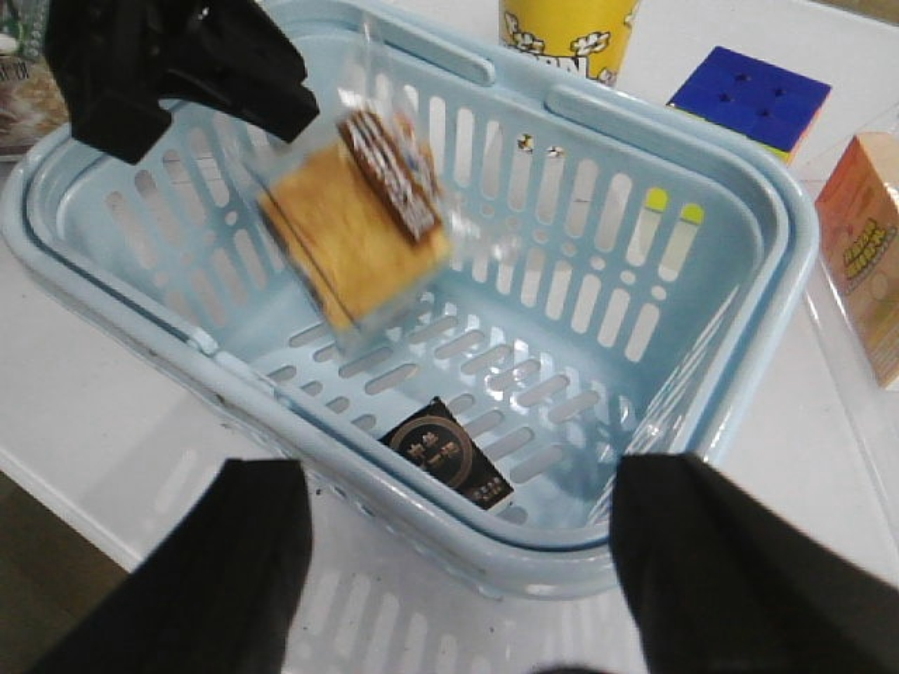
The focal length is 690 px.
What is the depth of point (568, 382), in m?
0.45
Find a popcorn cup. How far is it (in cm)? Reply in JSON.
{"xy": [562, 28], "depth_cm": 48.0}
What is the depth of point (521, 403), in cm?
44.2
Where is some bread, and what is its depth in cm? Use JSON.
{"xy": [358, 232], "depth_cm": 36.7}
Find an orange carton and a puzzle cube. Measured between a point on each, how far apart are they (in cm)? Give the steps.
Orange carton: at (864, 253), depth ≈ 46.2 cm
Puzzle cube: at (745, 91), depth ≈ 49.1 cm
Difference in the image plane ≈ 13.4 cm
Depth difference = 49.1 - 46.2 = 2.9 cm
Distance = √(difference in the image plane² + depth difference²) = √(13.4² + 2.9²) = 13.7 cm
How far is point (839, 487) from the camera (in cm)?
41.6
